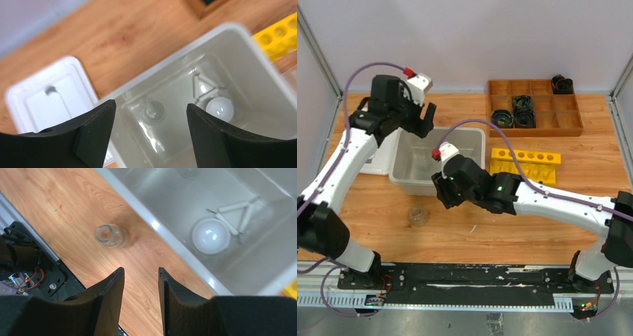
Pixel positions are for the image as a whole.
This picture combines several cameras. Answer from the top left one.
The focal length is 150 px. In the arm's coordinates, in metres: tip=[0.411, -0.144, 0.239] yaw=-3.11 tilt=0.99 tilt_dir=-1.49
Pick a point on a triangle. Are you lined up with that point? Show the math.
Triangle: pixel (205, 89)
Where the gripper would land, going straight down: (158, 103)
Offset right in the image ≈ 0.113 m
Offset up in the image ≈ 0.035 m
Image right, in the arm's axes = (cos(yaw), sin(yaw)) = (cos(-3.11), sin(-3.11)) = (-1.000, -0.032)
Image up, in the arm's axes = (-sin(yaw), cos(yaw)) = (0.032, -1.000)
Move = offset right × image right + offset up × image up = 0.113 × (-1.000, -0.032) + 0.035 × (0.032, -1.000) = (-0.112, -0.039) m
New position = tip + move = (0.411, -0.144) + (-0.112, -0.039) = (0.299, -0.183) m
Length of the move = √((-0.112)² + (-0.039)²) = 0.119 m
Lined up (within 0.02 m)? 0.119 ≥ 0.02, so no
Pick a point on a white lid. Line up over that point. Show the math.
White lid: pixel (52, 101)
Where the gripper would land, going straight down: (158, 103)
Offset right in the image ≈ -0.275 m
Offset up in the image ≈ 0.000 m
Image right, in the arm's axes = (cos(yaw), sin(yaw)) = (cos(-3.11), sin(-3.11)) = (-1.000, -0.032)
Image up, in the arm's axes = (-sin(yaw), cos(yaw)) = (0.032, -1.000)
Move = offset right × image right + offset up × image up = -0.275 × (-1.000, -0.032) + 0.000 × (0.032, -1.000) = (0.275, 0.009) m
New position = tip + move = (0.411, -0.144) + (0.275, 0.009) = (0.686, -0.135) m
Length of the move = √(0.275² + 0.009²) = 0.275 m
Lined up before moving (within 0.02 m)? 0.275 ≥ 0.02, so no
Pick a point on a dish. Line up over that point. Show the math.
Dish: pixel (219, 108)
Where the gripper would land, going straight down: (158, 103)
Offset right in the image ≈ 0.143 m
Offset up in the image ≈ -0.010 m
Image right, in the arm's axes = (cos(yaw), sin(yaw)) = (cos(-3.11), sin(-3.11)) = (-1.000, -0.032)
Image up, in the arm's axes = (-sin(yaw), cos(yaw)) = (0.032, -1.000)
Move = offset right × image right + offset up × image up = 0.143 × (-1.000, -0.032) + (-0.010) × (0.032, -1.000) = (-0.143, 0.005) m
New position = tip + move = (0.411, -0.144) + (-0.143, 0.005) = (0.268, -0.139) m
Length of the move = √((-0.143)² + 0.005²) = 0.143 m
Lined up before moving (within 0.02 m)? 0.143 ≥ 0.02, so no
